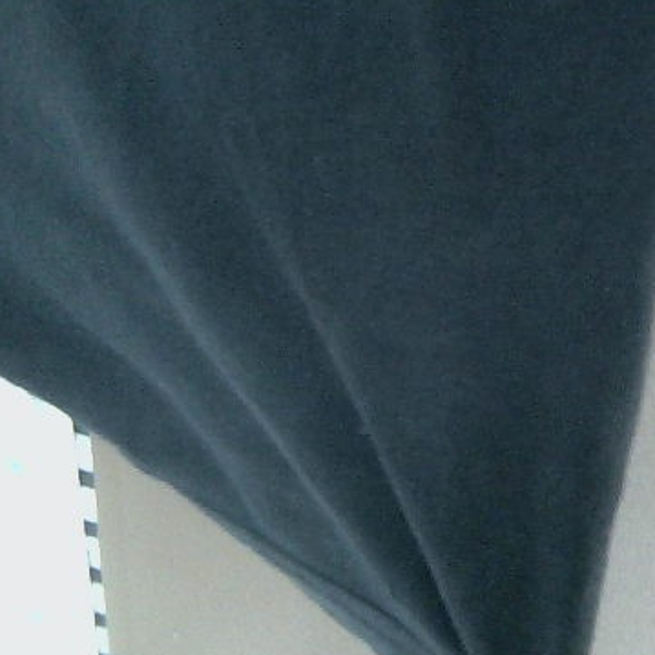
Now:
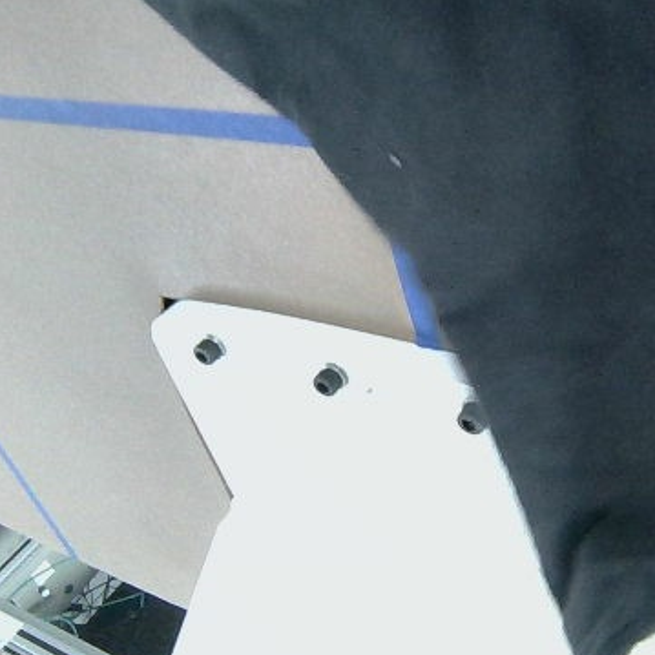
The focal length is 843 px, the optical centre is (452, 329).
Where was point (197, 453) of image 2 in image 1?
out of view
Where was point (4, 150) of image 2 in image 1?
out of view
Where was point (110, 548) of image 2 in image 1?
out of view
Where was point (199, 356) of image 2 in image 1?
out of view
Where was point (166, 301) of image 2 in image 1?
out of view
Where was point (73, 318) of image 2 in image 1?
out of view
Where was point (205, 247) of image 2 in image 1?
out of view
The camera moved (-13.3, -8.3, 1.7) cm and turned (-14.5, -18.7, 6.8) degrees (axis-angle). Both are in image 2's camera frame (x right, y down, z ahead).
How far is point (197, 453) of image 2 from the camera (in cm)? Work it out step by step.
Match in image 1: out of view, so can't triangulate
Depth by eye ≈ 43.3 cm
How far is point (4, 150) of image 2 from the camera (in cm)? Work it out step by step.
Match in image 1: out of view, so can't triangulate
Depth by eye ≈ 33.7 cm
